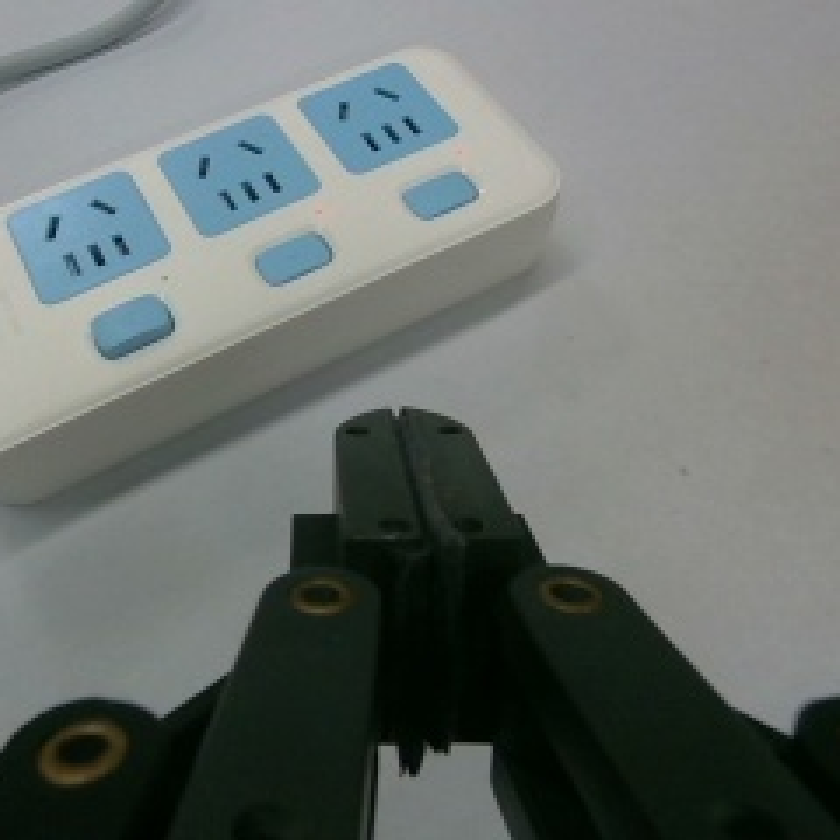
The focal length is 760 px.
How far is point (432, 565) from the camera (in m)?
0.082
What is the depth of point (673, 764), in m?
0.052
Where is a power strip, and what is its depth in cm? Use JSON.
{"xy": [106, 309], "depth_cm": 18.0}
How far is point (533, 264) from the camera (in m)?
0.220
